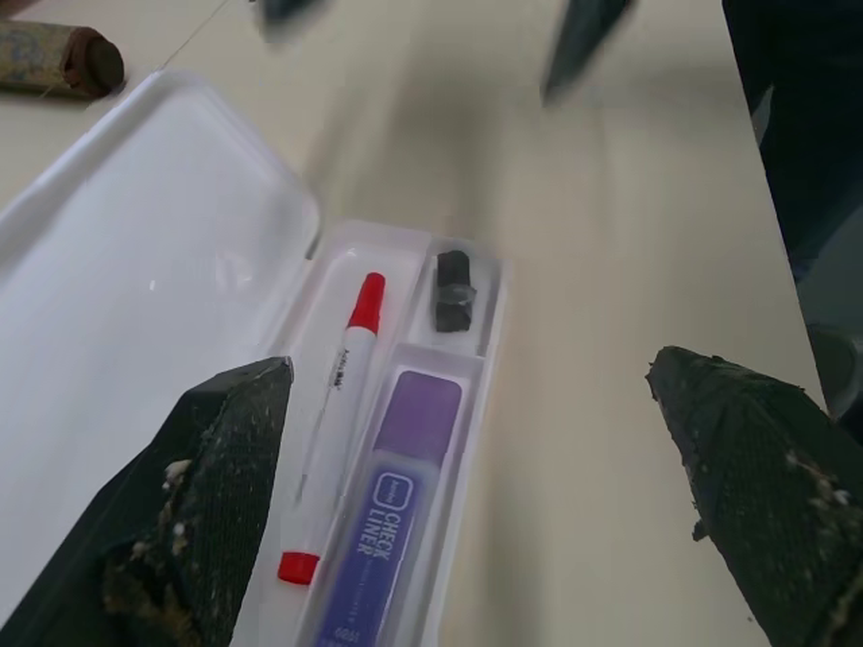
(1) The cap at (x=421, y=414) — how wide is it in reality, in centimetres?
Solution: Around 2.5 cm
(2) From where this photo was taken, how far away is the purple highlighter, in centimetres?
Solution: Around 16.5 cm
